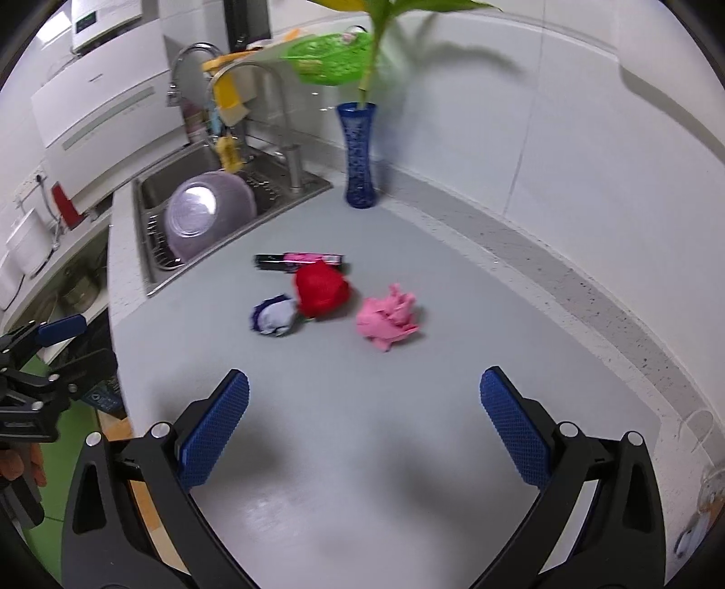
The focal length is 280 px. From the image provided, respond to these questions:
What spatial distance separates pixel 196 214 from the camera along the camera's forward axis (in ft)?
1.416

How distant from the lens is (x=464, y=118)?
0.969 ft

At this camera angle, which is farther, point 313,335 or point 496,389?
point 313,335

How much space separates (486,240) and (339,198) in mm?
270

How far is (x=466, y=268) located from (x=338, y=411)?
253 mm

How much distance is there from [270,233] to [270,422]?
11.85 inches

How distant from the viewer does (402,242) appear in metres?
0.408

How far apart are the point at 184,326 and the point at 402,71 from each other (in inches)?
18.79

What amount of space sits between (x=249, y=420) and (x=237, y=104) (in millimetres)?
528

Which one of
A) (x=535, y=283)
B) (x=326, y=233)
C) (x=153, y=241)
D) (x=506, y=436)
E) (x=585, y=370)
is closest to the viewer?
(x=506, y=436)

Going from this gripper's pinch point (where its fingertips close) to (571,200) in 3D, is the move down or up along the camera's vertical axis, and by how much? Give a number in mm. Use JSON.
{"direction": "up", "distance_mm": 147}

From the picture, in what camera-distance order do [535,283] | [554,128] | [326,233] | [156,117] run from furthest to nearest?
[156,117] > [326,233] > [535,283] > [554,128]

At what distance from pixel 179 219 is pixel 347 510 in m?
0.530

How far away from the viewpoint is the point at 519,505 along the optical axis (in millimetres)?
180

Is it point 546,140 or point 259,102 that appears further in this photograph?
point 259,102

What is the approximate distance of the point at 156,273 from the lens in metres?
0.400

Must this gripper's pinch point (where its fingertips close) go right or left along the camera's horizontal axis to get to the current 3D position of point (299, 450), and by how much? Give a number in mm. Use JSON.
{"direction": "left", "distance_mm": 62}

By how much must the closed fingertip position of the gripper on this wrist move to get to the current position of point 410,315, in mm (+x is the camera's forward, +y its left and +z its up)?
(162, -49, 14)

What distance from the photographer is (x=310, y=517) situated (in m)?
0.191

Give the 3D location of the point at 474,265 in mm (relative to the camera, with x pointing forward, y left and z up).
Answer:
(374, -160, 41)

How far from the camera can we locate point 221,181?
1.494 feet

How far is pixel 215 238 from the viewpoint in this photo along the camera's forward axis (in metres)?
0.440

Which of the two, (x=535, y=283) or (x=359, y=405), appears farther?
(x=535, y=283)

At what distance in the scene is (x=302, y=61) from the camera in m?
0.296

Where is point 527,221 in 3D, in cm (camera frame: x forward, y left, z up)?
(31.5, -22.0, 9.6)

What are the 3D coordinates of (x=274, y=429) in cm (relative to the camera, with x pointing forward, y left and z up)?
(24.6, 8.8, -13.6)

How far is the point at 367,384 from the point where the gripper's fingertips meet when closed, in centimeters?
15.8
